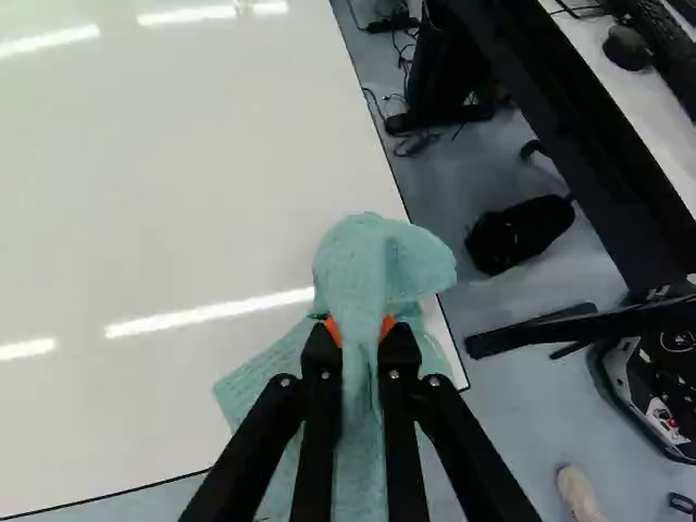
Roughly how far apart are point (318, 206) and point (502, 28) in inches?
25.11

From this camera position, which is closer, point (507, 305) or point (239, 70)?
point (239, 70)

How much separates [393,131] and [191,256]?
129.1 cm

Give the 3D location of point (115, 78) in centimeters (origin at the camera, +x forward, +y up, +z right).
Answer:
(32.6, 25.2, -31.7)

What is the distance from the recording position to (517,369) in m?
0.994

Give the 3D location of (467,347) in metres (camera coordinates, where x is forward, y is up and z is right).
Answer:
(1.010, -0.298, 0.424)

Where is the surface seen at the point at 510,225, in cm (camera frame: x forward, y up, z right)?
(89.0, 15.7, 52.4)

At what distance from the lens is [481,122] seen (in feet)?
4.555

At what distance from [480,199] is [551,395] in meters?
0.871

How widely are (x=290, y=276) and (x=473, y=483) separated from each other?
21.6 cm

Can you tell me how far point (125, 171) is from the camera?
28.6 centimetres

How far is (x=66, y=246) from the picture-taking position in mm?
256

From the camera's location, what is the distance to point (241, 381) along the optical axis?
154 mm

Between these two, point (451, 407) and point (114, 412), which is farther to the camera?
point (114, 412)

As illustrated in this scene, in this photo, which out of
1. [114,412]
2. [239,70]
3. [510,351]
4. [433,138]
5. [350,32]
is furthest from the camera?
[350,32]

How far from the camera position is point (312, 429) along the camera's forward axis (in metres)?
0.102

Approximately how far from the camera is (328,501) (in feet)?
0.265

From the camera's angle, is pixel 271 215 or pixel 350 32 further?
pixel 350 32

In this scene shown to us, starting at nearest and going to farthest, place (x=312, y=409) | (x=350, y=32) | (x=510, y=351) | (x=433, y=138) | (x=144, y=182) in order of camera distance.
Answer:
(x=312, y=409)
(x=144, y=182)
(x=510, y=351)
(x=433, y=138)
(x=350, y=32)

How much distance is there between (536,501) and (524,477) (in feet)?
0.277

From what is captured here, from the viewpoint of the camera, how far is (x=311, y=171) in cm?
30.4

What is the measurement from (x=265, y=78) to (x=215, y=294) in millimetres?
294

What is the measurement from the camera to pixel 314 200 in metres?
0.292
